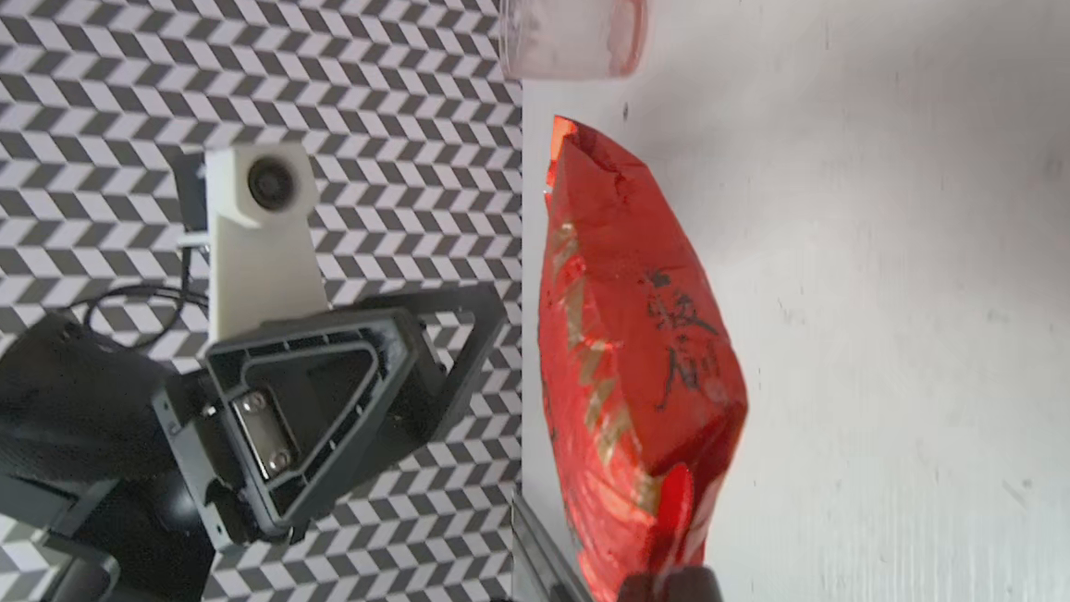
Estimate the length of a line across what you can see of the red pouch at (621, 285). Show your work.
True size ≈ 8.0 cm
Edges: (590, 128), (678, 565)
Size in the image = √((678 − 590)² + (565 − 128)²) = 446 px
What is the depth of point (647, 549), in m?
0.082
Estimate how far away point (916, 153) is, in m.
0.176
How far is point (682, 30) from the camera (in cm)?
29.8
